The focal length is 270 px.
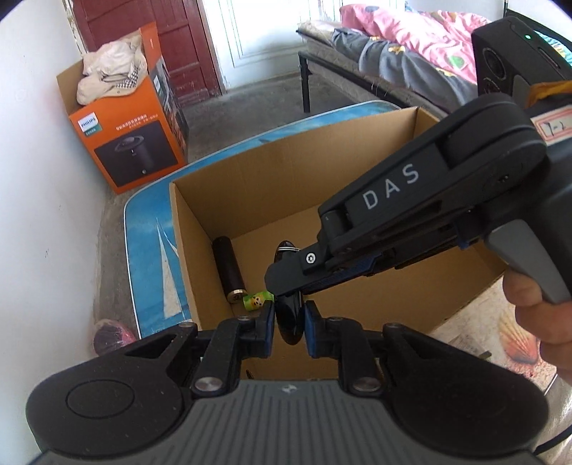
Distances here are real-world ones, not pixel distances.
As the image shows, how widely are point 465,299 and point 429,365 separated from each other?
9.31 inches

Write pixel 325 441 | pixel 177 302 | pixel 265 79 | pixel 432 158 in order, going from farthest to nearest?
1. pixel 265 79
2. pixel 177 302
3. pixel 432 158
4. pixel 325 441

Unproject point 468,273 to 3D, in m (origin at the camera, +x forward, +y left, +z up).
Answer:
(0.257, -0.210, -0.034)

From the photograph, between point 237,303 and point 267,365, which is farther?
point 237,303

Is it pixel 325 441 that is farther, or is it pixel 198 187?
pixel 198 187

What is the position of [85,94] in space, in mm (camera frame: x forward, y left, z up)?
(737, 846, 625)

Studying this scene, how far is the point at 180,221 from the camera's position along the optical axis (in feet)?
0.671

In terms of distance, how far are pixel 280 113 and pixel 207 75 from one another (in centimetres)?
68.4

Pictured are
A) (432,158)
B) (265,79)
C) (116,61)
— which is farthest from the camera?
(265,79)

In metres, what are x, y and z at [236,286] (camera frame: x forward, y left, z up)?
(0.266, 0.052, -0.043)

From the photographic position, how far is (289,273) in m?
0.130

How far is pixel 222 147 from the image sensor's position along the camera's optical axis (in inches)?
49.66

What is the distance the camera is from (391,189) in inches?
2.92

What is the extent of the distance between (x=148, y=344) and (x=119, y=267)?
104.3cm

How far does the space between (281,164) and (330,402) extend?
0.249m

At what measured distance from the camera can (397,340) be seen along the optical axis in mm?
78

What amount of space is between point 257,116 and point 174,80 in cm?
72.5

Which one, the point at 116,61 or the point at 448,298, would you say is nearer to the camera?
the point at 448,298

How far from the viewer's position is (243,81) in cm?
166.8

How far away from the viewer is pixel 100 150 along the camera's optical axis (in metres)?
0.950

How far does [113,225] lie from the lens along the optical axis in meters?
1.050

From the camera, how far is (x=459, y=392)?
0.049m

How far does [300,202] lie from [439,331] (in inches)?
8.53
